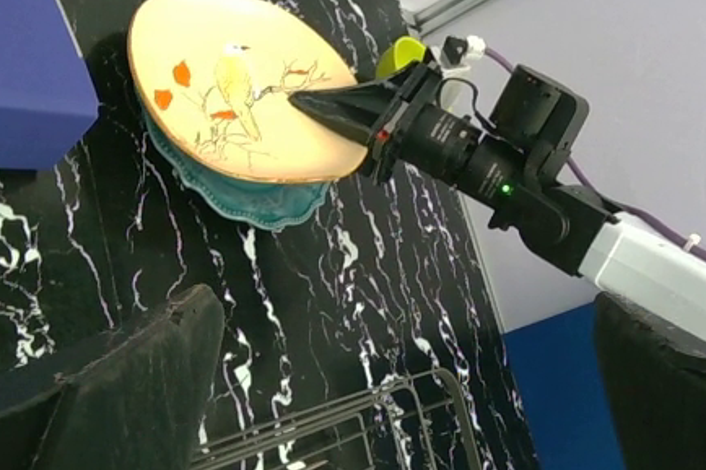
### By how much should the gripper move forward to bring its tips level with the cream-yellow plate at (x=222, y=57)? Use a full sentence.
Along where the gripper points, the separation between its tips and the cream-yellow plate at (x=222, y=57) is 0.364m.

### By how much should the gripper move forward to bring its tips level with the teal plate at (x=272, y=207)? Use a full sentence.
Along where the gripper points, the separation between its tips and the teal plate at (x=272, y=207) is 0.272m.

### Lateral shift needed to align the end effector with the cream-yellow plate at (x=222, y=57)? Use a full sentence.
For the fingers to line up with the cream-yellow plate at (x=222, y=57), the hand should shift 0.163m to the left.

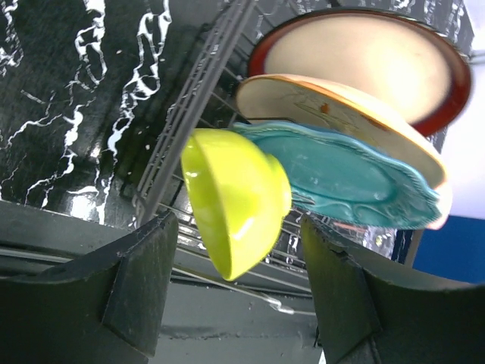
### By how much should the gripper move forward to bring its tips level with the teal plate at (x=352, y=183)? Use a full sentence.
Along where the gripper points, the separation between its tips and the teal plate is 0.098m.

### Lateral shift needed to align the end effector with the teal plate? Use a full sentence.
For the fingers to line up with the teal plate, the hand should shift 0.103m to the right.

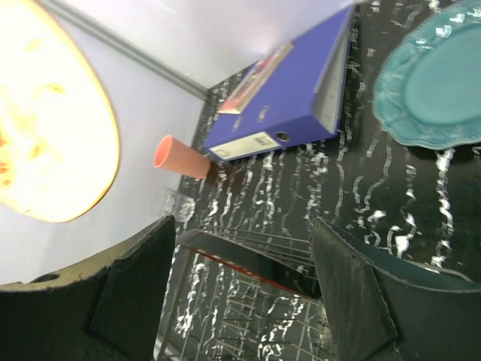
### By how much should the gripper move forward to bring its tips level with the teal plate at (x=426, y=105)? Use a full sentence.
Along where the gripper points, the separation between its tips and the teal plate is 0.237m.

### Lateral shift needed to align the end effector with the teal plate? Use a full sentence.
For the fingers to line up with the teal plate, the hand should shift 0.239m to the right.

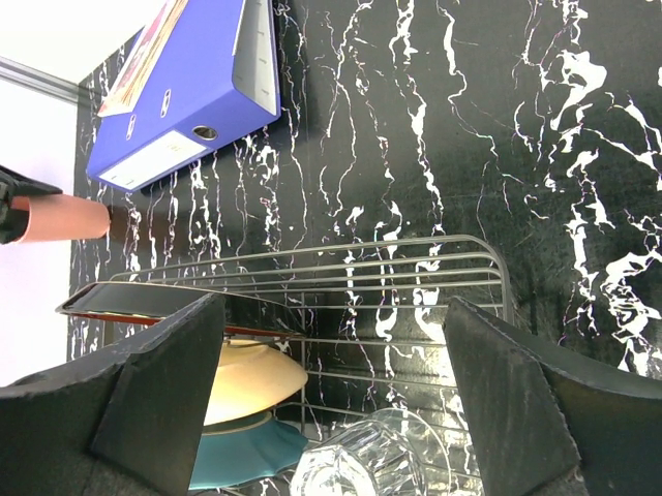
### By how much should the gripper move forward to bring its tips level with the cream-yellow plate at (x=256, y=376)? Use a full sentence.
Along where the gripper points, the separation between its tips and the cream-yellow plate is 0.041m.

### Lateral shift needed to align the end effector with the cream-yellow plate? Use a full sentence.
For the fingers to line up with the cream-yellow plate, the hand should shift 0.057m to the left.

